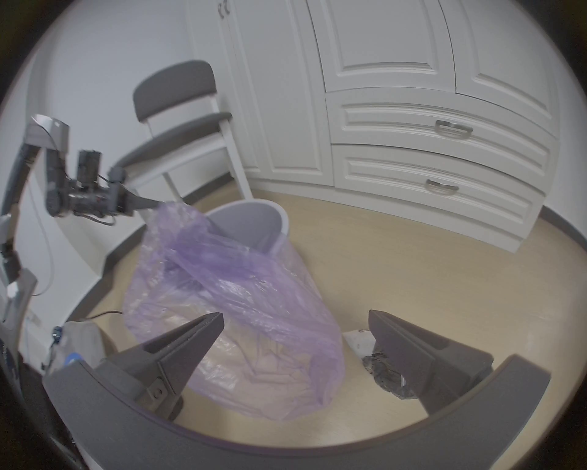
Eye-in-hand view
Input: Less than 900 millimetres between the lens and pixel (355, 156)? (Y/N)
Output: Y.
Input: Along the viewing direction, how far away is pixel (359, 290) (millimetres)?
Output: 369 millimetres.
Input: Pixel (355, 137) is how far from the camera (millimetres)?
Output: 463 millimetres.
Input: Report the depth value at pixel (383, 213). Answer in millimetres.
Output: 584 millimetres.
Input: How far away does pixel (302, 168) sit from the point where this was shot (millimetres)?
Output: 689 millimetres.
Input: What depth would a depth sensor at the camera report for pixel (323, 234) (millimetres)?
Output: 562 millimetres.
